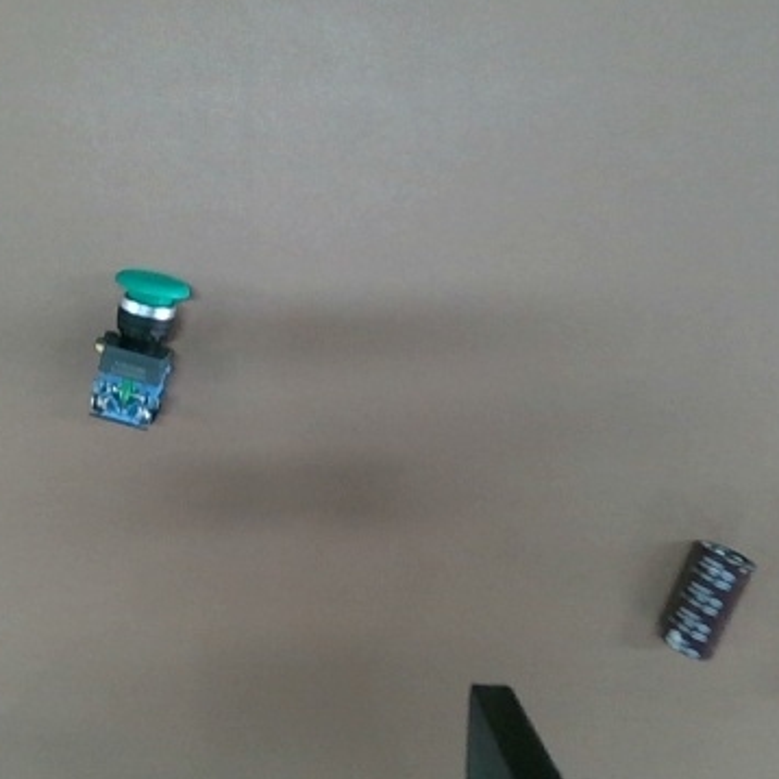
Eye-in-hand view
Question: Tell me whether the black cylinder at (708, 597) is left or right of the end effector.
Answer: Right

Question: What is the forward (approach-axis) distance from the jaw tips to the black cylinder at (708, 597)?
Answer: 291 mm

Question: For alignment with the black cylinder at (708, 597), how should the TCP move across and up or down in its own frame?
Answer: Right by 248 mm, then down by 85 mm

